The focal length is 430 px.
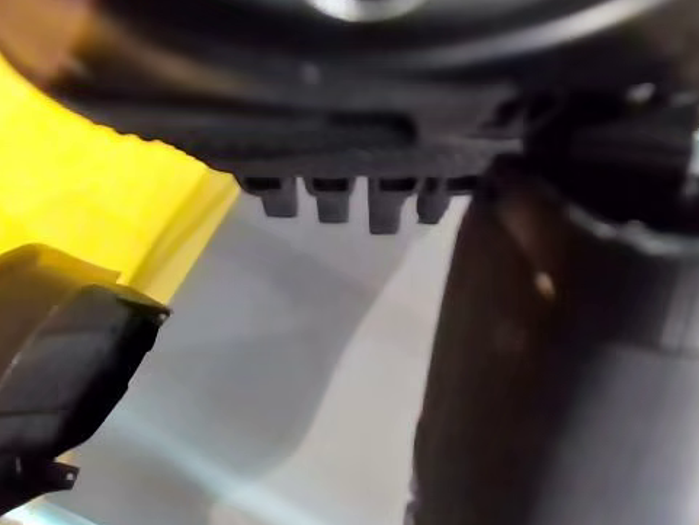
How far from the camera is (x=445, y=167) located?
0.235 ft

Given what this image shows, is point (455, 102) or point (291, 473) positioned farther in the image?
point (291, 473)

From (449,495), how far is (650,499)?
0.97 inches

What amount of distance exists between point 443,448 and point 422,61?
1.96 inches

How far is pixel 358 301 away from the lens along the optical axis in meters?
0.68

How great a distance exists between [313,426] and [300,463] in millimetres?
58

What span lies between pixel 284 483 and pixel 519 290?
707 mm

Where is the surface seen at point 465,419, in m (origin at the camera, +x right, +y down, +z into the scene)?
(0.015, 0.020, 0.056)

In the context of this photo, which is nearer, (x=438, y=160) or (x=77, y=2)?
(x=77, y=2)

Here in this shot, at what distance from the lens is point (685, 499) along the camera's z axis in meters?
0.04

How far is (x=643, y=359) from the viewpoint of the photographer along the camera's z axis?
1.62 inches

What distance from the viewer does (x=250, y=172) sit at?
0.09m

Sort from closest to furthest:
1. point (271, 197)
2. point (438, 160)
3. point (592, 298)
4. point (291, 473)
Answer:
point (592, 298)
point (438, 160)
point (271, 197)
point (291, 473)

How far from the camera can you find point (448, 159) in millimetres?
68

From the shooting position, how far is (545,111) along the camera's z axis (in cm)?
5.2

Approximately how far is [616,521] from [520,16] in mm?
53

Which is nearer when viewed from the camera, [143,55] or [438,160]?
[143,55]

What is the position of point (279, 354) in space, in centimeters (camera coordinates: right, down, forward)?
(-10.7, 14.0, 66.6)

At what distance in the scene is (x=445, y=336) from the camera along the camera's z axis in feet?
0.20

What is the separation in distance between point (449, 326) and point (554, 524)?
0.084 feet

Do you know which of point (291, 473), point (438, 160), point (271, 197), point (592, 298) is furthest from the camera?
point (291, 473)

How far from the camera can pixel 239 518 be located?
652 mm

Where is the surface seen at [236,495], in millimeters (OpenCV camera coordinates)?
(-170, 350, 653)
